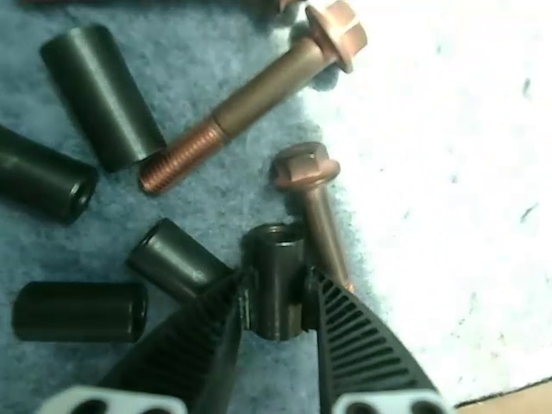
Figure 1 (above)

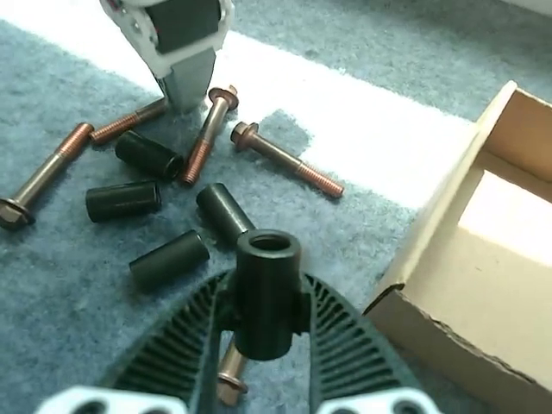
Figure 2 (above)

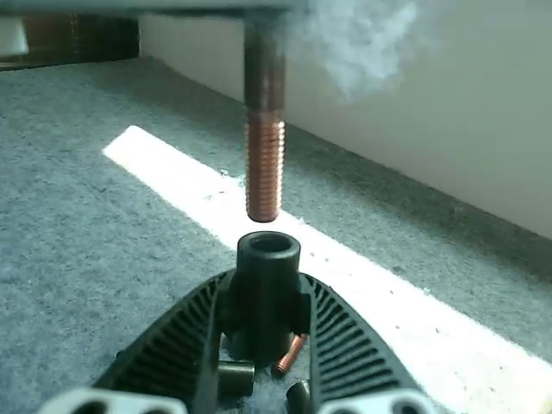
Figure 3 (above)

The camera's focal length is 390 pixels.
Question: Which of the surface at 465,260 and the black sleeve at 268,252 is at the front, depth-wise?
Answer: Going with the black sleeve at 268,252.

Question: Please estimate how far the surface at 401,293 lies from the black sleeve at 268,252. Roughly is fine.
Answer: Roughly 23 cm.

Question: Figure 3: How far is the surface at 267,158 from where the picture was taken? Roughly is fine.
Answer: The camera is 10 cm from the surface at 267,158.

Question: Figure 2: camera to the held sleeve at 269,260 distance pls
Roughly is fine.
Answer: Its depth is about 11 cm.

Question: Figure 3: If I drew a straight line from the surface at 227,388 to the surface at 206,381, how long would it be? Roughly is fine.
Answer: roughly 14 cm

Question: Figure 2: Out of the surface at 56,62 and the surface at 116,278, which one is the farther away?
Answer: The farther one is the surface at 56,62.

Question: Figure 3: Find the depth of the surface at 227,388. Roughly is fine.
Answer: Somewhere near 21 cm.

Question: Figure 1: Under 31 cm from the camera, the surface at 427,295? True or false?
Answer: True.

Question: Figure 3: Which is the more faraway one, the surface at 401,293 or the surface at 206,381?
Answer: Probably the surface at 401,293.

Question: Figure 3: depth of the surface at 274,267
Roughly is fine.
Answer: 11 cm.

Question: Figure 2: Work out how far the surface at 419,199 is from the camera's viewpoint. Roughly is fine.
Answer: Its depth is about 23 cm.

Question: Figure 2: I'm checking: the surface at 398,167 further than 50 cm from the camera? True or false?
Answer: False.

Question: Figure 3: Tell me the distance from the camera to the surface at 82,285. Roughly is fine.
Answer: It's roughly 27 cm from the lens.

